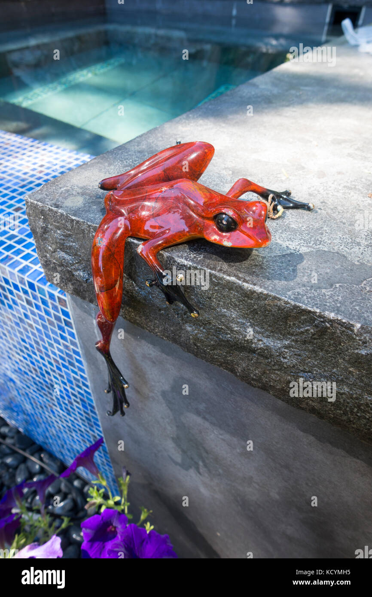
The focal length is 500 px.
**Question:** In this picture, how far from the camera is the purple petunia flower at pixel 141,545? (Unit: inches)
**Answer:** 23 in.

